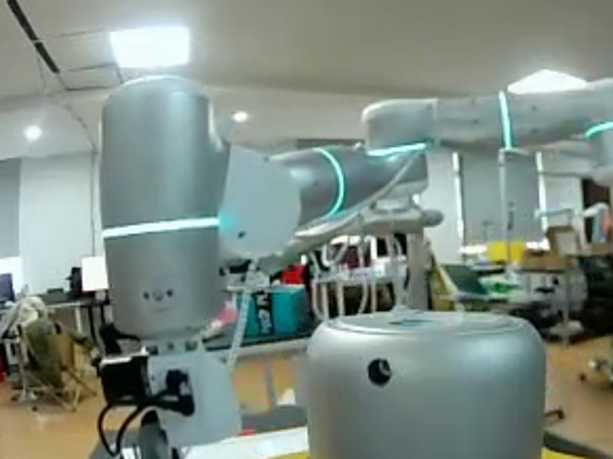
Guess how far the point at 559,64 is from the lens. roughly 327.1 cm
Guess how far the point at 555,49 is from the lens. roughly 301.3 cm
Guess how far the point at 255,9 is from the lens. roughly 273.2 cm
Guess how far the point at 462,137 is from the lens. roughly 70.1 cm
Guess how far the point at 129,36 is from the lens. roughly 281.5 cm
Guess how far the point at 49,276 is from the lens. roughly 443.5 cm
